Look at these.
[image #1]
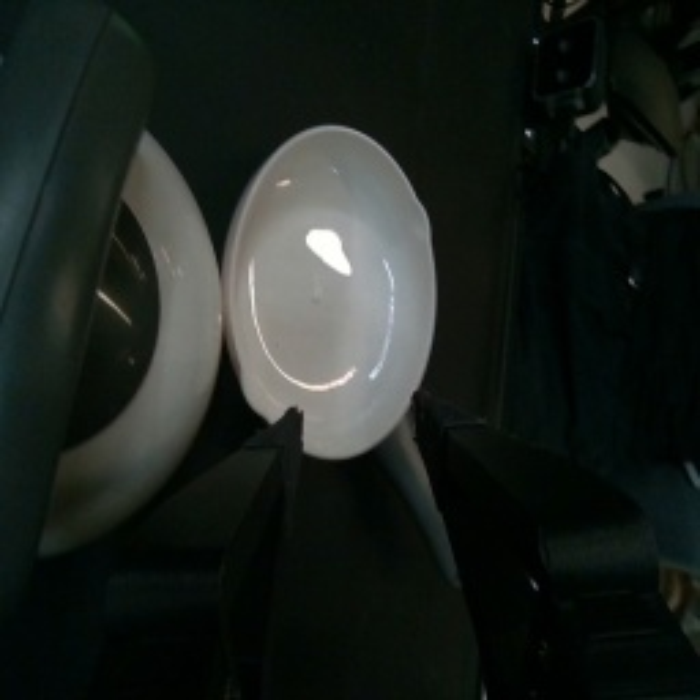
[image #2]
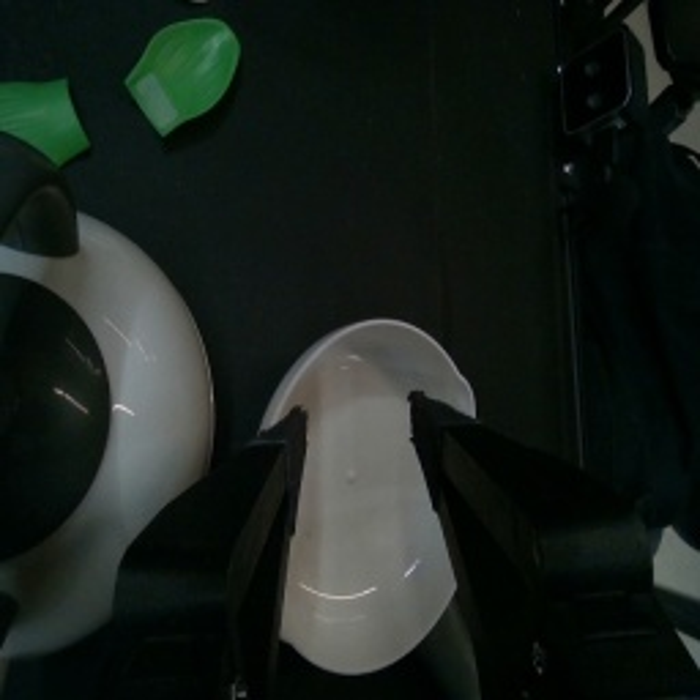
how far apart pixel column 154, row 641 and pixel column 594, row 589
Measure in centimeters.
Approx. 7.3 centimetres.
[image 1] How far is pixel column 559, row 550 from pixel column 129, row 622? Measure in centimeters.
Approx. 7.1 centimetres.
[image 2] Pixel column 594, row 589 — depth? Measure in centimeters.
Approx. 7.2 centimetres.
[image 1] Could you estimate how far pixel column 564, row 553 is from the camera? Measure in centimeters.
Approx. 7.1 centimetres.
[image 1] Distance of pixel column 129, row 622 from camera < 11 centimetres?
Yep.
